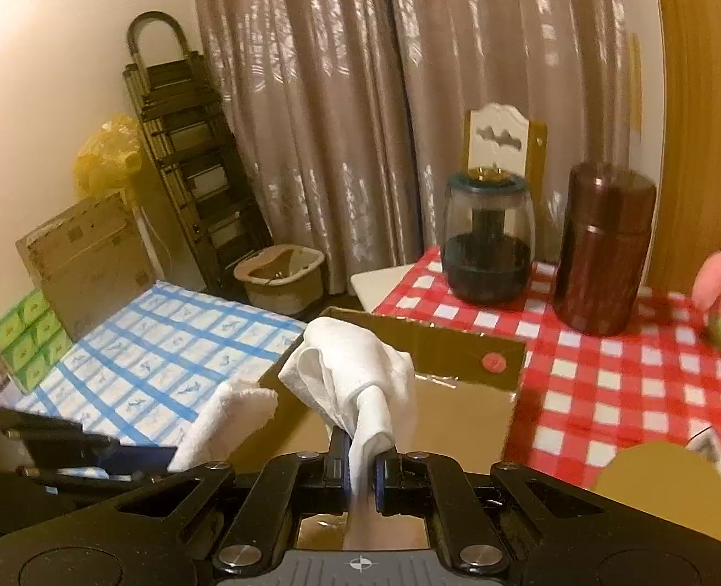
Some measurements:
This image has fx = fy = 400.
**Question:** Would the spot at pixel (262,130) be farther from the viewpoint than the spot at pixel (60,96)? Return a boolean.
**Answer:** True

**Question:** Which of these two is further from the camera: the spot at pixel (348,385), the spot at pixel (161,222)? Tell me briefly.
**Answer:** It would be the spot at pixel (161,222).

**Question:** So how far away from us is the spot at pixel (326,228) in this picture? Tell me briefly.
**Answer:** Approximately 1.90 m.

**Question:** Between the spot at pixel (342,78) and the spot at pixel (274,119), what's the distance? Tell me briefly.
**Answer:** 0.43 m

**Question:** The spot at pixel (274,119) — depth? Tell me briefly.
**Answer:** Depth: 1.77 m.

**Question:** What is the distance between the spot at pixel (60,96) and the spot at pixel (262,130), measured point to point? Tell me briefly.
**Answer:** approx 0.99 m

